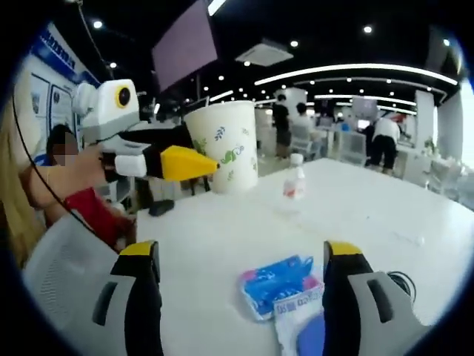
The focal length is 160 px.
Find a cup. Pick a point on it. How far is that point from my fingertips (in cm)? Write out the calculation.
Where the fingertips would meet: pixel (253, 239), depth ≈ 12.8 cm
Cup: pixel (221, 129), depth ≈ 12.9 cm
Forward = object depth − fingertip depth = 12.9 − 12.8 = 0.1 cm
Right of the fingertips ≈ -2.7 cm
Down from the fingertips ≈ -9.4 cm
Straight-line distance = √(forward² + right² + down²) = √(0.1² + (-2.7)² + (-9.4)²) = 9.8 cm
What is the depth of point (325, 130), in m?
3.110
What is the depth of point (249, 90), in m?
5.003
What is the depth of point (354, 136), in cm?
186.8
